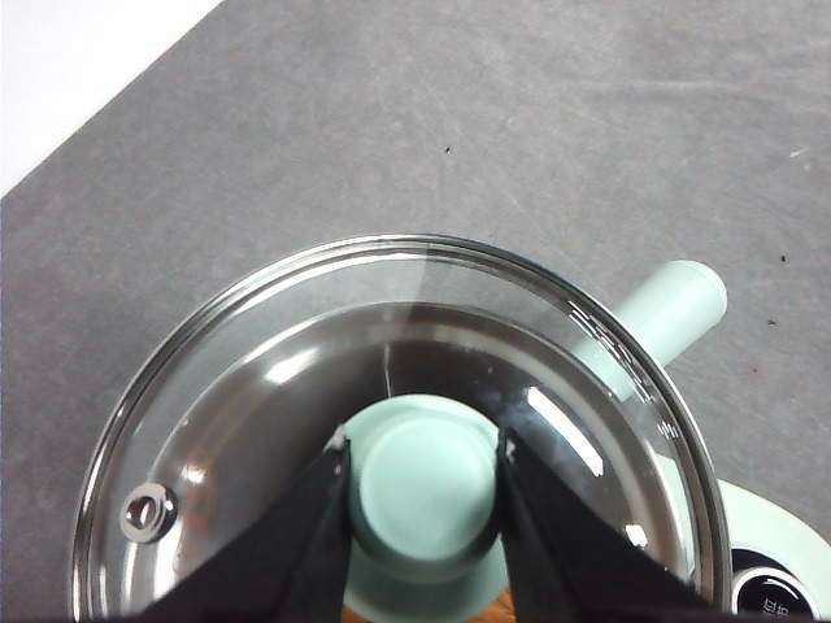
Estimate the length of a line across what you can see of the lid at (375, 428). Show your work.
True size ≈ 15.8 cm
Opposite edges: (107, 428), (695, 428)
Size in pixels = 695 - 107 = 588 px
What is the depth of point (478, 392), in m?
0.175
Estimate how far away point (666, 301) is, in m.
0.235
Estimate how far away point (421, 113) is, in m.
0.472
